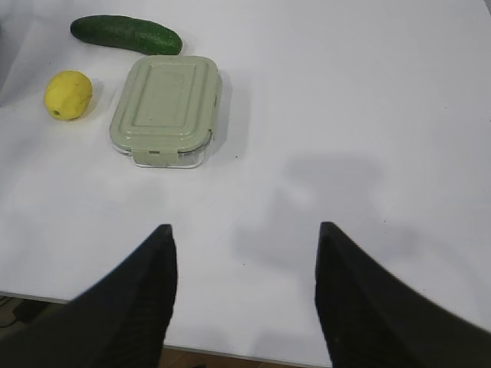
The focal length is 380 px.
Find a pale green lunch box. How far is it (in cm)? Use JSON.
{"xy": [164, 119], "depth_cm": 37.9}
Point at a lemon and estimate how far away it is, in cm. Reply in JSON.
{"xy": [69, 91], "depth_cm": 43.2}
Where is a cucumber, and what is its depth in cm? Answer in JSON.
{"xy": [147, 37], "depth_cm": 50.4}
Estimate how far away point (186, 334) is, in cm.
31.9
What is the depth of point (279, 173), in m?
0.413
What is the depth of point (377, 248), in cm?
36.2
